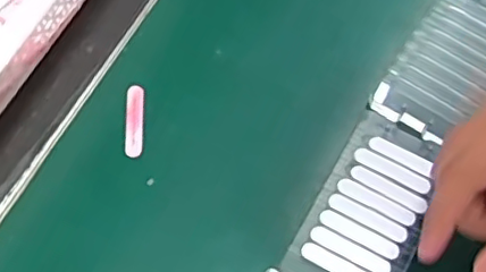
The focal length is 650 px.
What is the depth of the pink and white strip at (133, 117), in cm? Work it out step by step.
Edges: (136, 85), (133, 158)
Physical span ≈ 4.8 cm
Span in the image = √((136 - 133)² + (158 - 85)²) = 73 px
Distance from the camera = focal length · physical span / span in the image = 650 · 4.8 / 73 = 42.7 cm
